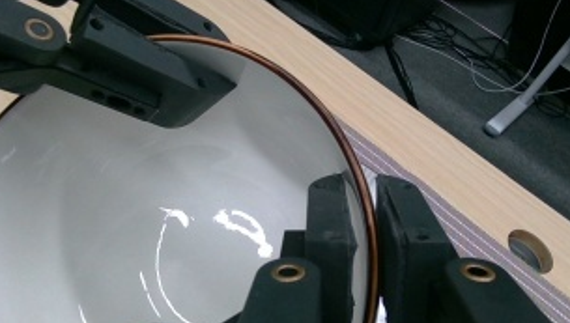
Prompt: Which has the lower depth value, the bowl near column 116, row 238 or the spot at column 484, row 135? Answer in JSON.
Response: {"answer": "bowl near column 116, row 238"}

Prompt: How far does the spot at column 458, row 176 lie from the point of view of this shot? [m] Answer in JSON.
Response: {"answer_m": 0.424}

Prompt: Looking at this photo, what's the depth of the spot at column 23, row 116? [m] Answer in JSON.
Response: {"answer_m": 0.134}

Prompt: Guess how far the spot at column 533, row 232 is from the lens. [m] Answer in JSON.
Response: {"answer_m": 0.393}

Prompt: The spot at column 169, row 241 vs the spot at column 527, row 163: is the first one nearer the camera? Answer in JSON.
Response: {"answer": true}

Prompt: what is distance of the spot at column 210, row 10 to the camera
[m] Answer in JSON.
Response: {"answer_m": 0.526}

